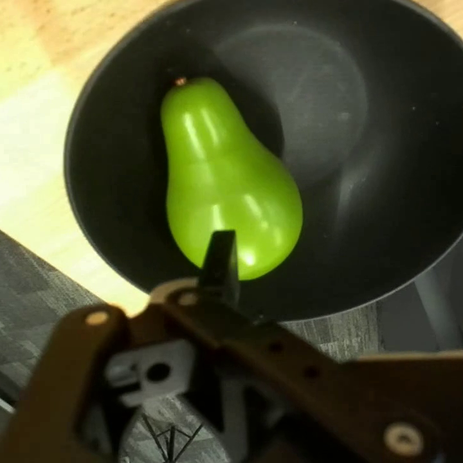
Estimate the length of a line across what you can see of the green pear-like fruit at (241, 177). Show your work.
Real span ~ 5.6 cm
Endpoints: (169, 182), (289, 174)
Span in pixels = sqrt((289 - 169)**2 + (182 - 174)**2) = 120 px
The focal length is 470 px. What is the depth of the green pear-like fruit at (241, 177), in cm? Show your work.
Depth = focal length * real span / span in pixels = 470 * 5.6 / 120 = 21.9 cm
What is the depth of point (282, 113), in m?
0.238
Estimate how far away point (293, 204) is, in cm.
22.3
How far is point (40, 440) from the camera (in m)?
0.074
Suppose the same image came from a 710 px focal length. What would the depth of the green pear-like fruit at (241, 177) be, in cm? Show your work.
Depth = focal length * real span / span in pixels = 710 * 5.6 / 120 = 33.1 cm
